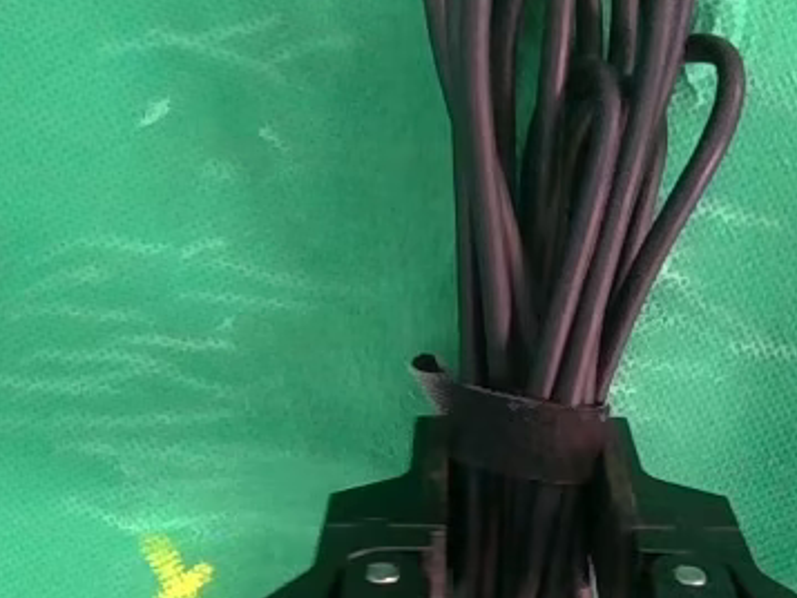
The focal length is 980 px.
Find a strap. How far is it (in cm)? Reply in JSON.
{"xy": [527, 438], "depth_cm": 14.5}
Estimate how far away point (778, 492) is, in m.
0.176
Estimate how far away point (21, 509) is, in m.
0.170
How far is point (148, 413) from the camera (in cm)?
16.7
